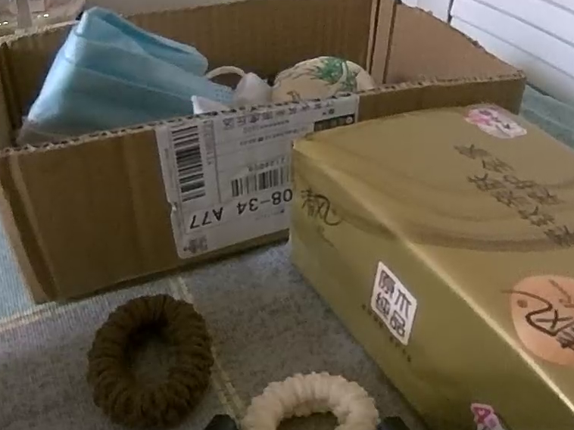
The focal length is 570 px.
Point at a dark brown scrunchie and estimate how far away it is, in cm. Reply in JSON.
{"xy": [145, 407], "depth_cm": 16.2}
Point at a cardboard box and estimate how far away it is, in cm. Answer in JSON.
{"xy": [536, 311], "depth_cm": 12.6}
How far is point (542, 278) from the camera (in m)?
0.135
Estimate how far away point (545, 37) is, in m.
0.386
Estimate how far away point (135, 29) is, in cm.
19.2
